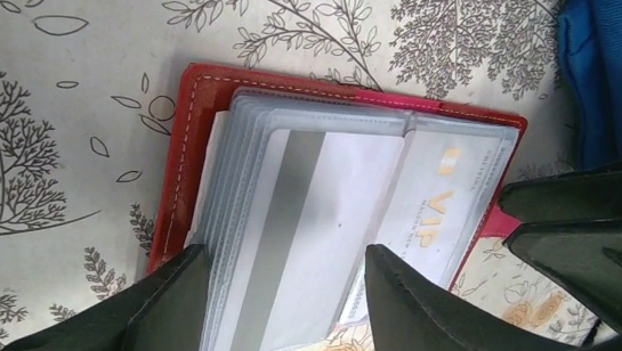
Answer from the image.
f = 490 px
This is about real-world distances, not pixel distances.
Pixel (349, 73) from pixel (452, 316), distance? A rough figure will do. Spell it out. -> Nine centimetres
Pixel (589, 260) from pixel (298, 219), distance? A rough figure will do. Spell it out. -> Thirteen centimetres
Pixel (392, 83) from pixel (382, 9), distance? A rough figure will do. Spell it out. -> Three centimetres
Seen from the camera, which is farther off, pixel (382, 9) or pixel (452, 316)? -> Pixel (382, 9)
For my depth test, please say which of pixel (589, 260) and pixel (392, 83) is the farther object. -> Pixel (589, 260)
